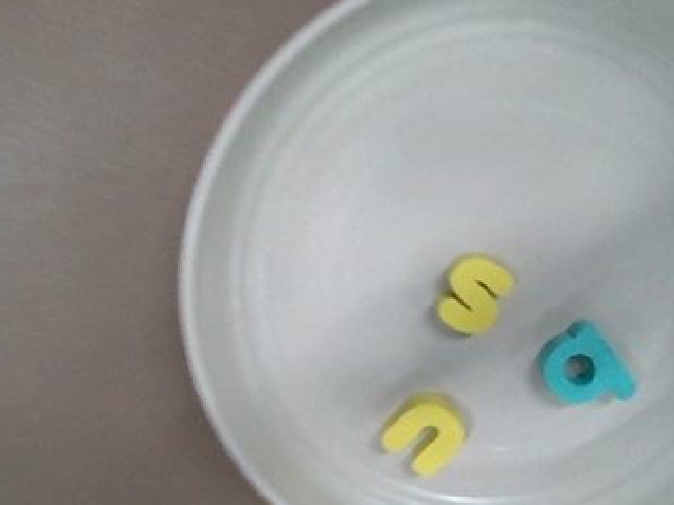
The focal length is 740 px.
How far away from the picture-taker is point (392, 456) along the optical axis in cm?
24.7

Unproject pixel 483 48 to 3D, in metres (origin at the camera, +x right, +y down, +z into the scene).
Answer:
(0.044, -0.060, 0.218)

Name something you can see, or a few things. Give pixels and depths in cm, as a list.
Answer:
- beige plate (370, 99): 22.3 cm

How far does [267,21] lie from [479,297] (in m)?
0.107

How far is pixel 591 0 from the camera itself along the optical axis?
20.7 cm

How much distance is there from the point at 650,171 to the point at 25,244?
20.1 cm

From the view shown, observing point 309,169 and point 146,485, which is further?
point 146,485

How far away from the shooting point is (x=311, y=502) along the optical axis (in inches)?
9.30

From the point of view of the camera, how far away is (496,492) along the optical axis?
24.8 centimetres

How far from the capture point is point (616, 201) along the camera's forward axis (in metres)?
0.230

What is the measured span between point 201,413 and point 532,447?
0.378ft

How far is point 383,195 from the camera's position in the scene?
0.232m

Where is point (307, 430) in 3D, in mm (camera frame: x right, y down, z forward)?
(-10, 59, 243)

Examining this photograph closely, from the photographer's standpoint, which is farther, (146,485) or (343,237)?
(146,485)

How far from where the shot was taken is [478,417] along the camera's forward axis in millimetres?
245

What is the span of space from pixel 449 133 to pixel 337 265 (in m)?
0.054

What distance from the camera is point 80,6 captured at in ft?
0.755

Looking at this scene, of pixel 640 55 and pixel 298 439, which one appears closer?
pixel 640 55
